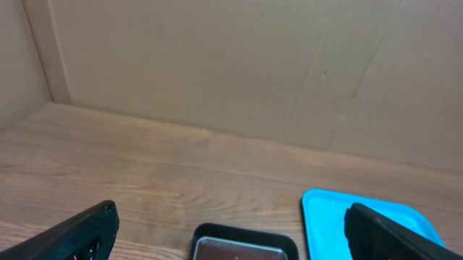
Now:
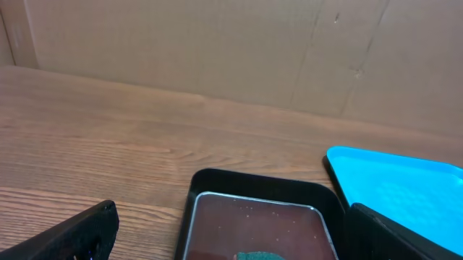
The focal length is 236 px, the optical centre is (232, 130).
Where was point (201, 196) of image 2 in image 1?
[201, 240]
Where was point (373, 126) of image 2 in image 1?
[355, 159]
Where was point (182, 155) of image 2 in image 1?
[188, 199]
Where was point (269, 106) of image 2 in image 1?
[264, 140]
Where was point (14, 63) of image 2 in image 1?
[52, 99]
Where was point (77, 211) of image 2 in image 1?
[117, 252]
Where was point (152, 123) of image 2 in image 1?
[165, 166]
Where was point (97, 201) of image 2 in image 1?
[129, 244]
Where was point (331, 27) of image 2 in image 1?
[319, 82]
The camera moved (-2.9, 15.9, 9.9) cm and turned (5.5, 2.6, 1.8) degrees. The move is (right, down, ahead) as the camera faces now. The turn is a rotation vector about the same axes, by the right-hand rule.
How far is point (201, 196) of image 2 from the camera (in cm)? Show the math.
Same point in image 1: (201, 240)
Lens distortion: small
Corrected for the turn = (201, 240) rotated by (-5.5, -2.6, -1.8) degrees = (192, 271)
Shift in y = 271 - 196 = 75 px
Pixels from centre = 271 - 130 = 141 px
Depth = (focal length × move down - pixels from centre × move ahead) / shift = (236 × 15.9 - 141 × 9.9) / 75 = (3752.4 - 1395.9) / 75 = 2356.5 / 75 = 31.4 cm
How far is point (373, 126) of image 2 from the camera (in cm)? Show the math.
Same point in image 1: (355, 159)
Lens distortion: small
Corrected for the turn = (355, 159) rotated by (-5.5, -2.6, -1.8) degrees = (345, 178)
Shift in y = 178 - 126 = 52 px
Pixels from centre = 178 - 130 = 48 px
Depth = (focal length × move down - pixels from centre × move ahead) / shift = (236 × 15.9 - 48 × 9.9) / 52 = (3752.4 - 475.2) / 52 = 3277.2 / 52 = 63.0 cm
